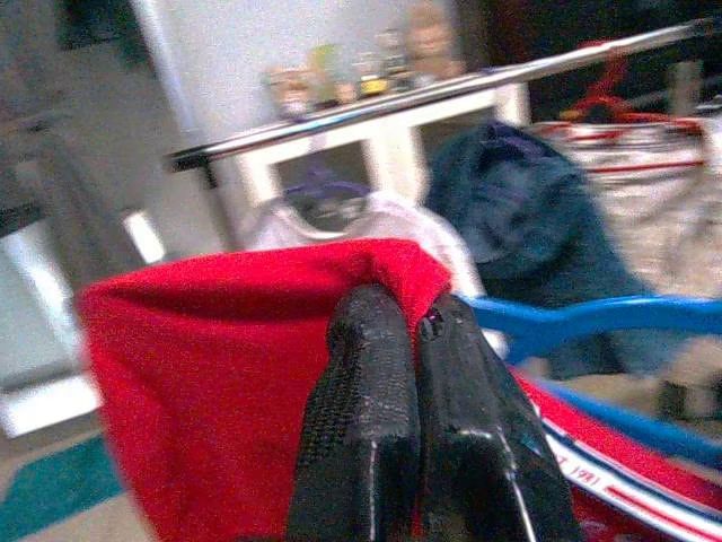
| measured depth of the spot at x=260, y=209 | 67.7 cm. |
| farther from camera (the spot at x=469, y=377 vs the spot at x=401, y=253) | The spot at x=401, y=253. |
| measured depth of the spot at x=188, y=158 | 58.2 cm. |
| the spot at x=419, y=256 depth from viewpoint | 8.9 cm. |
